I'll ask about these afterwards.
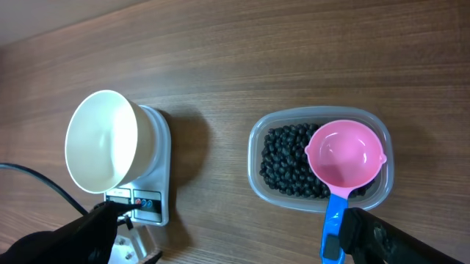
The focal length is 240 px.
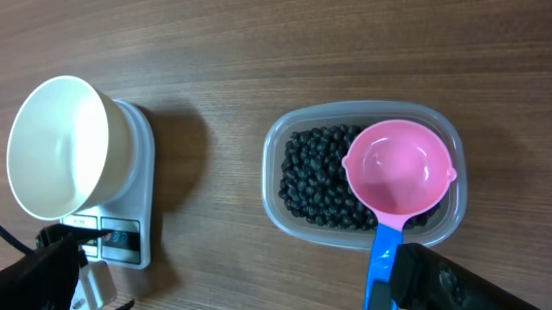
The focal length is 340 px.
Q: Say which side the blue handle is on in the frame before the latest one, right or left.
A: right
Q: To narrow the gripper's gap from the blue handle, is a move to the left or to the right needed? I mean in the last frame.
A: right
